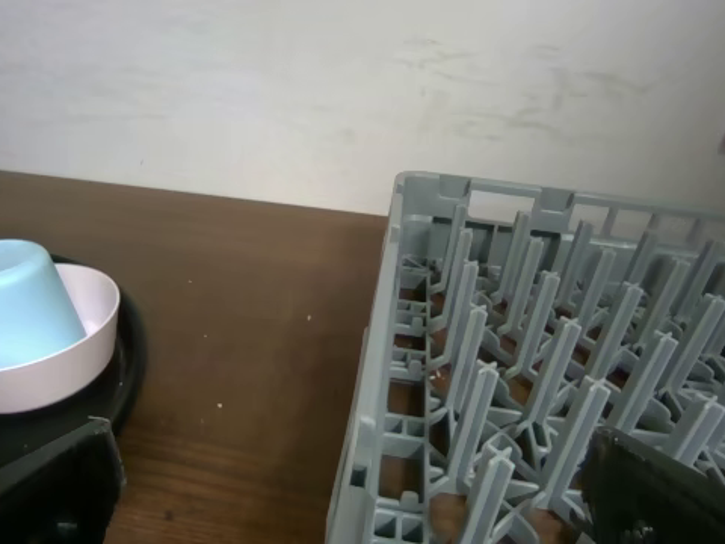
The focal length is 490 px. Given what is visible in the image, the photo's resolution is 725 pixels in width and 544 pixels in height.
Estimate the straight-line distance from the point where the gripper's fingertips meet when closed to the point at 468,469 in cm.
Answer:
19.2

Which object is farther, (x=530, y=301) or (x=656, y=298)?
(x=530, y=301)

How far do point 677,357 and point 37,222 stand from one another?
0.616 metres

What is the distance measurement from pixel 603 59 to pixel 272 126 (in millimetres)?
366

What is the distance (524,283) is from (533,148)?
207 mm

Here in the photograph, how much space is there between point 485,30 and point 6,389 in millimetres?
516

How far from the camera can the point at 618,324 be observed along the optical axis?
13.11 inches

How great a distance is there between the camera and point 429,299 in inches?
17.27

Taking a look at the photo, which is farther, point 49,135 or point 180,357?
point 49,135

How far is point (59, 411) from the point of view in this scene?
0.301 m

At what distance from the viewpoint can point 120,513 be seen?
25.4cm

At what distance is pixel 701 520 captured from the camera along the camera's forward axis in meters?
0.066

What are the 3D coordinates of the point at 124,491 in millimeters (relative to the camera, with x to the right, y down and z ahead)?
(-131, 121, 265)

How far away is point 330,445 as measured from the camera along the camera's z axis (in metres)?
0.307

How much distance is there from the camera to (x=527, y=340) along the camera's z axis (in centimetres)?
34.7

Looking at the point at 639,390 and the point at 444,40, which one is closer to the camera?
the point at 639,390

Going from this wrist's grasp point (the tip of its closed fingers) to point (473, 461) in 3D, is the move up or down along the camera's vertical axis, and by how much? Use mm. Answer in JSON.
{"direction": "down", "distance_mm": 71}

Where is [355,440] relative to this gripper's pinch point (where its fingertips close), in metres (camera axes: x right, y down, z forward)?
(0.000, 0.027, 0.084)

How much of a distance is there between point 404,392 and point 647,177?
1.365ft

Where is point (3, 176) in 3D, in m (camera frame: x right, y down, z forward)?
(-0.475, -0.127, 0.631)

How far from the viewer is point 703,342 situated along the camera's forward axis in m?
0.335

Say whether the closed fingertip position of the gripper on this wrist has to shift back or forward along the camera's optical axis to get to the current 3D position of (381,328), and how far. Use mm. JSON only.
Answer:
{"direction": "forward", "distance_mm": 140}

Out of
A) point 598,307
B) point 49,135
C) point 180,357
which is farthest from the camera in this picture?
point 49,135

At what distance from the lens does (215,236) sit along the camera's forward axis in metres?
0.538

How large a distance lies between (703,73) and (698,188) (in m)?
0.127

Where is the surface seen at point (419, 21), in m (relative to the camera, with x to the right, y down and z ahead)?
(0.059, -0.262, 0.512)

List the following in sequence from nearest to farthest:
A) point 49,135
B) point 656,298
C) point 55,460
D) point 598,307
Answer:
point 55,460, point 656,298, point 598,307, point 49,135
